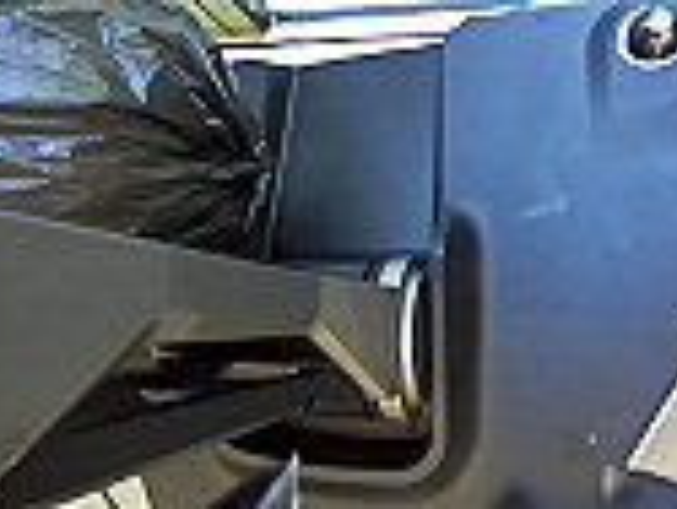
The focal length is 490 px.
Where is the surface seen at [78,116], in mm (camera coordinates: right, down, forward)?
(-147, -79, 293)

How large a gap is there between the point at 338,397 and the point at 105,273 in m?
0.188

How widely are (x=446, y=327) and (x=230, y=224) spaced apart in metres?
0.188

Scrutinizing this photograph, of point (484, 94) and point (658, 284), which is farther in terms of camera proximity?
point (484, 94)

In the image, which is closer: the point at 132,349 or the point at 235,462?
the point at 132,349

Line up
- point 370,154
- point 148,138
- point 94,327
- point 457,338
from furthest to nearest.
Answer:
point 370,154 > point 457,338 > point 148,138 > point 94,327

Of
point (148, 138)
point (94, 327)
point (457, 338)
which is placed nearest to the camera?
point (94, 327)

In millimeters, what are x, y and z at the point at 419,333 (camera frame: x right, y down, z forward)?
(61, 58, 360)

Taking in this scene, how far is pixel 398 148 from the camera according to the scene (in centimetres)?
52.8

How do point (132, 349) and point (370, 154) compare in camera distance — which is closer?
point (132, 349)

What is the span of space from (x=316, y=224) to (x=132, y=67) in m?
0.270

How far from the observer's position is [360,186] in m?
0.537

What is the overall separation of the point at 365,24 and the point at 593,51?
457 millimetres

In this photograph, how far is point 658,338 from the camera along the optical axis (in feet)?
1.126

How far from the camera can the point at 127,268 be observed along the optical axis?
0.150 m

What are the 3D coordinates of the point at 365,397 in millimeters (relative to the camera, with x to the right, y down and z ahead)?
(18, 94, 318)

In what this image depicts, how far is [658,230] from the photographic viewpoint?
35.7 centimetres

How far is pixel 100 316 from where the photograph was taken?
142mm

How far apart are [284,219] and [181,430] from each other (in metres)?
0.392

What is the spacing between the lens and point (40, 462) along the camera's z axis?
0.137 meters

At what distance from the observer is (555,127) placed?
1.327 ft

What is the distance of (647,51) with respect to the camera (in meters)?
0.378

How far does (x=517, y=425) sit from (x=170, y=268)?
30.6 centimetres
